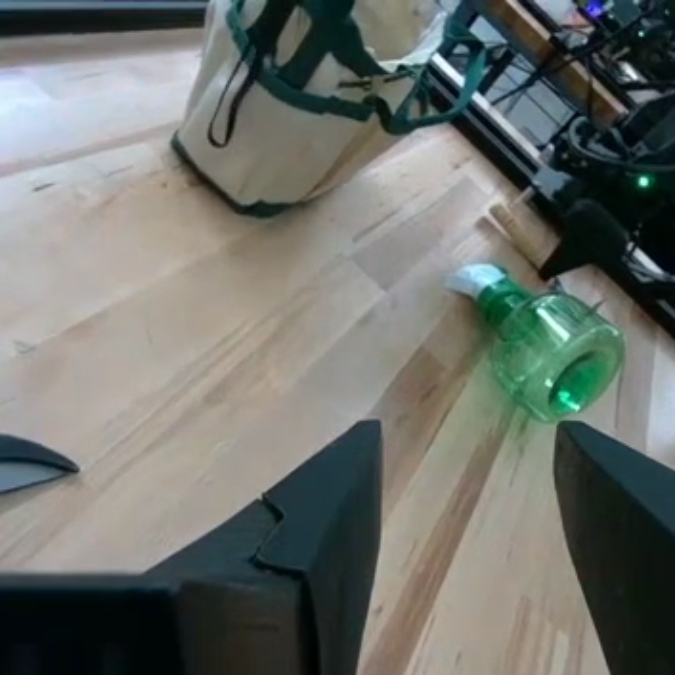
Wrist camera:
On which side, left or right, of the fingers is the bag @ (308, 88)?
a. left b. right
a. left
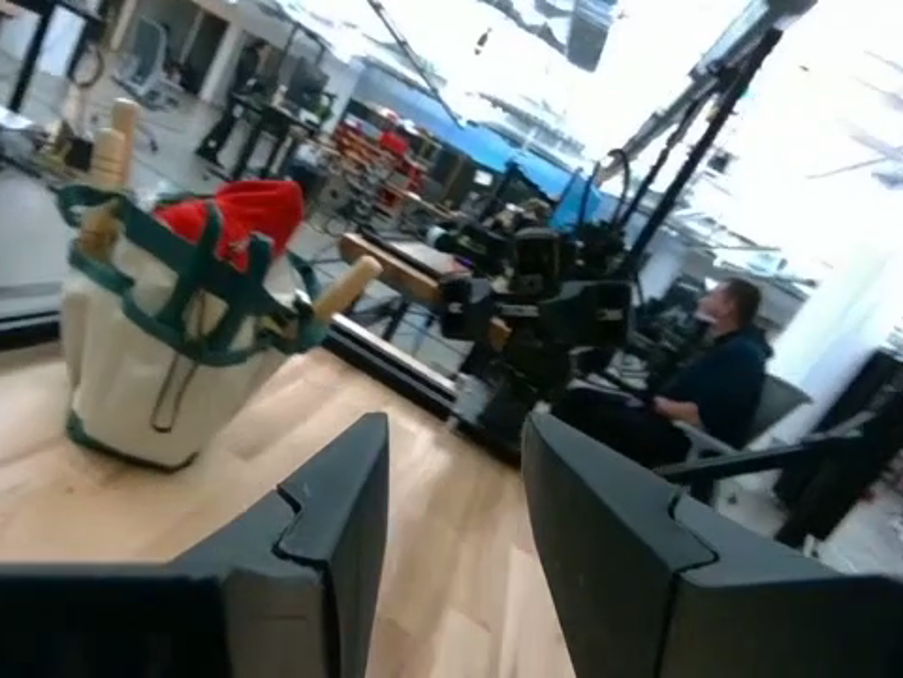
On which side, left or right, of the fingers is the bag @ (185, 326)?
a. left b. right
a. left
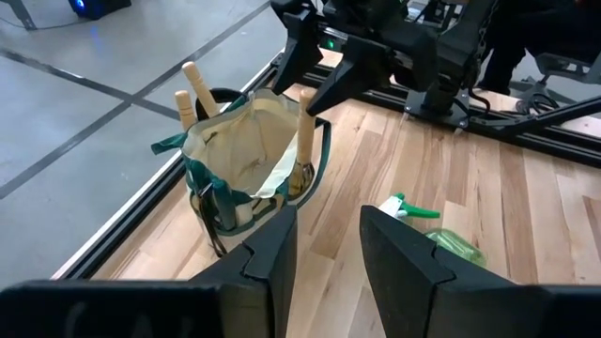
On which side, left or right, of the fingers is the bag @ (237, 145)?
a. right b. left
b. left
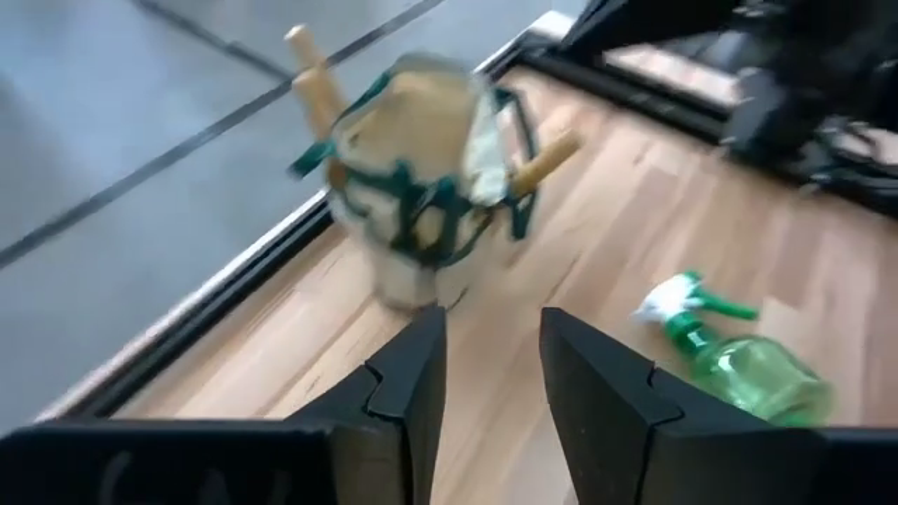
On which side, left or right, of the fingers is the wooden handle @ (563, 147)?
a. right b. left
a. right
